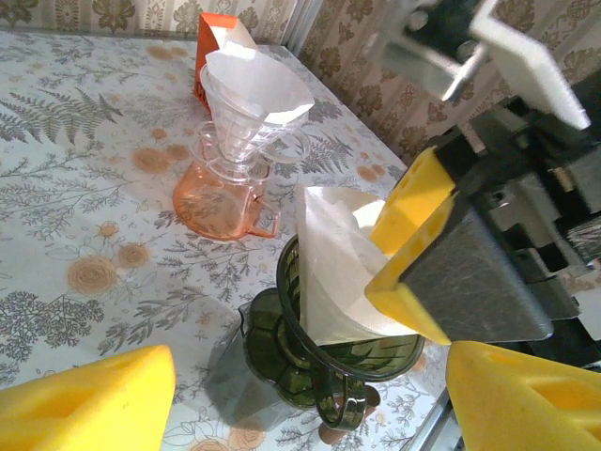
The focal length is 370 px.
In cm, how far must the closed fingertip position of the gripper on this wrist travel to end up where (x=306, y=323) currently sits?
10.2

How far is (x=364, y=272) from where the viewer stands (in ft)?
0.590

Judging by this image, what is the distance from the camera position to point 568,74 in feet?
1.890

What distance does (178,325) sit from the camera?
0.342 meters

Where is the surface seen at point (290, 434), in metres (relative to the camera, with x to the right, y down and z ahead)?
(-0.012, 0.186, 0.324)

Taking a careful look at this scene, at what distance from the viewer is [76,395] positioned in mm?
70

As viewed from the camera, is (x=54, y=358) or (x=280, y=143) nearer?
(x=54, y=358)

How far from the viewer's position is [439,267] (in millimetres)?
129

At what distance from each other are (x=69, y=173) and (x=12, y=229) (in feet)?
0.288

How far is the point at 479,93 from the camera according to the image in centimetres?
67.4

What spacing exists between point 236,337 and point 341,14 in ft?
2.579

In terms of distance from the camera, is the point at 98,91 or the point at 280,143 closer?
the point at 98,91

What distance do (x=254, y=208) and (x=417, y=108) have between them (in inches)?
20.33

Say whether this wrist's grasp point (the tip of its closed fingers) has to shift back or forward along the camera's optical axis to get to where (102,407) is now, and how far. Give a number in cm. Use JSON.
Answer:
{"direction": "back", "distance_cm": 3.1}

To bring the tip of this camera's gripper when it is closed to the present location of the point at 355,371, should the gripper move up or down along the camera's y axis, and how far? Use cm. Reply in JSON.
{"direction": "down", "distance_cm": 4.1}

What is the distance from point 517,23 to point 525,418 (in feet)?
2.383

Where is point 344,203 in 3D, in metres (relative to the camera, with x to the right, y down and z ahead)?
(0.023, -0.013, 0.205)

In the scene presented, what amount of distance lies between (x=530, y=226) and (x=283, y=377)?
0.184 meters

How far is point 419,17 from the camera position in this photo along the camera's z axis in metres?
0.119

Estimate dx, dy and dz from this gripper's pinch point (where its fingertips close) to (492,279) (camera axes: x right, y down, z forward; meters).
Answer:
(0.064, -0.016, 0.032)

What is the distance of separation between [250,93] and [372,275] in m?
0.233

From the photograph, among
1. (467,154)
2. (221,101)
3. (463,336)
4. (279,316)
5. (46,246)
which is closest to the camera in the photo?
(463,336)

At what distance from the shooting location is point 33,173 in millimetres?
374

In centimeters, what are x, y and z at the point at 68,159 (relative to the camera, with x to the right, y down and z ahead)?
(-26.2, -7.4, 40.3)

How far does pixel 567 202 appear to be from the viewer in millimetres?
117

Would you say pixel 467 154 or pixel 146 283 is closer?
pixel 467 154

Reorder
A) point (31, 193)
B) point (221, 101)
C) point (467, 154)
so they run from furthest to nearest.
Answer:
point (31, 193), point (221, 101), point (467, 154)
